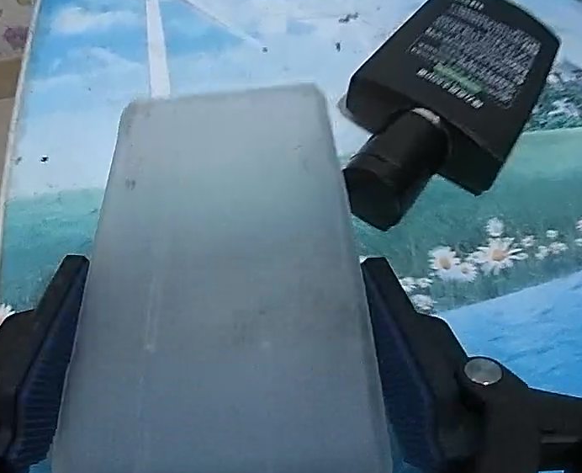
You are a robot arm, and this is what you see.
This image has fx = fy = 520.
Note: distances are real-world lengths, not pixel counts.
the spot at column 502, row 377 to the spot at column 425, row 400 dist:
1.4 centimetres
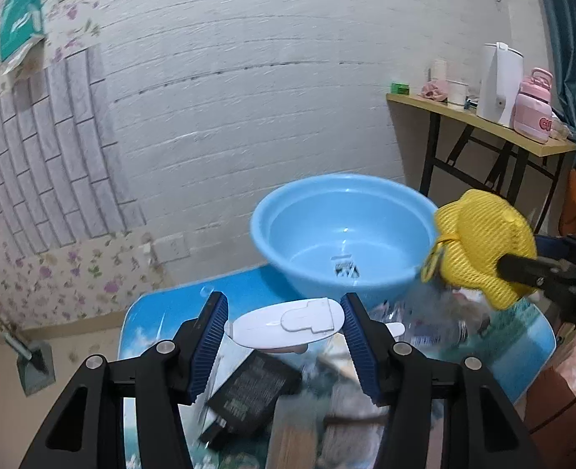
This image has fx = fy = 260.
the spot at column 346, row 400 to the spot at column 99, row 219 dist:
83.1 centimetres
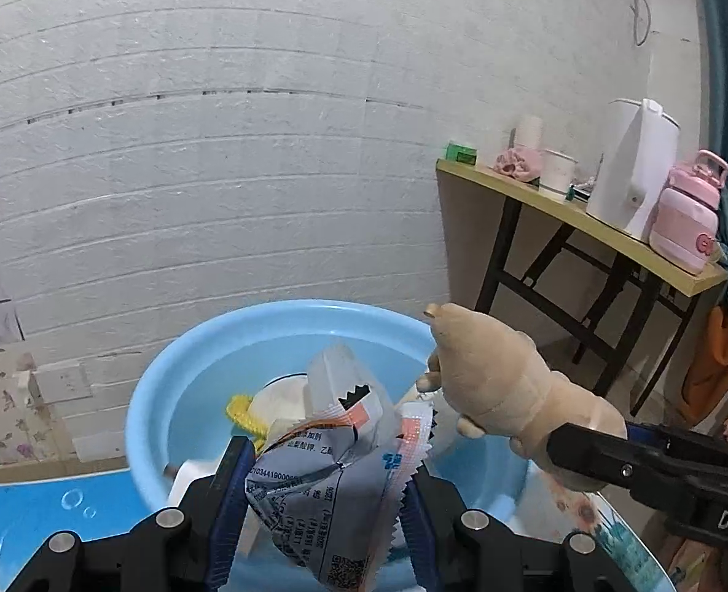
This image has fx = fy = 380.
the spot at column 467, row 455 to the spot at column 125, row 64 dist:
67.4 centimetres
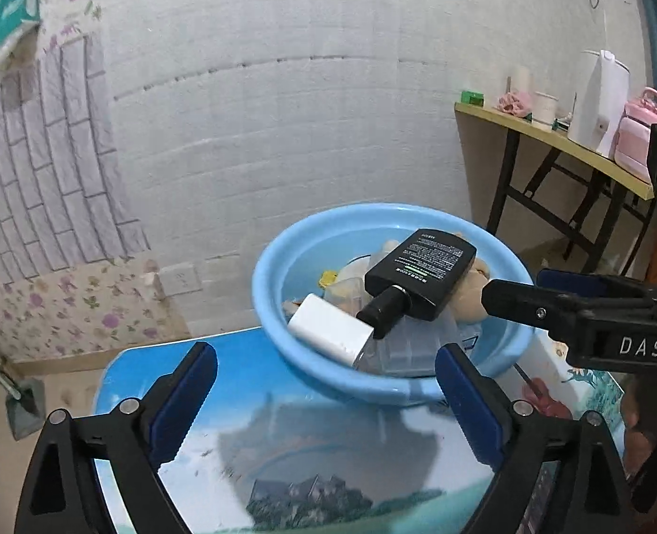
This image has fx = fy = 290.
the spot at column 369, row 345 to the spot at column 446, row 318 dist:
6.5 centimetres
